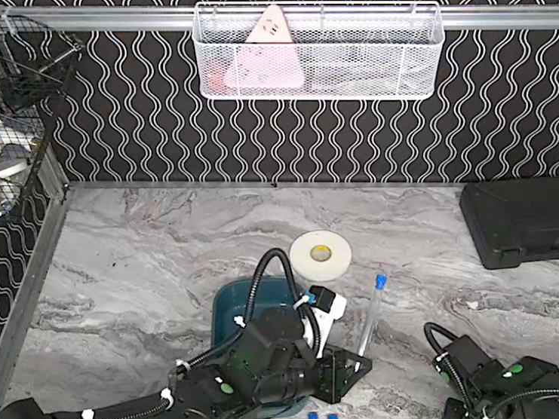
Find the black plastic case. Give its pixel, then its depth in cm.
(514, 221), 111.0 cm
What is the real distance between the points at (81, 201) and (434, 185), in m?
0.774
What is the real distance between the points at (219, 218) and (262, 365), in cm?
57.9
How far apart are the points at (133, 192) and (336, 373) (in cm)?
71.1
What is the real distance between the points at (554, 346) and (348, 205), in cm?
47.9
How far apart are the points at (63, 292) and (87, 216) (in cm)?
19.0
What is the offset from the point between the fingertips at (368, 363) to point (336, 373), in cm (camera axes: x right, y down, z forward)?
-5.3, -0.7, -9.4
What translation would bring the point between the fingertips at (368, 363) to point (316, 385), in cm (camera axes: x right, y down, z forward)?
-7.7, 1.1, -8.2
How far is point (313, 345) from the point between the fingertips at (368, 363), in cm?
13.8
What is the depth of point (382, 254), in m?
1.114
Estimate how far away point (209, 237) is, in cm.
114.6
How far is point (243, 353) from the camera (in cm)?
65.3
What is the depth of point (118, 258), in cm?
111.1
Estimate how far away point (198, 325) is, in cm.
101.2
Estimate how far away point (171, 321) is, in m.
1.023
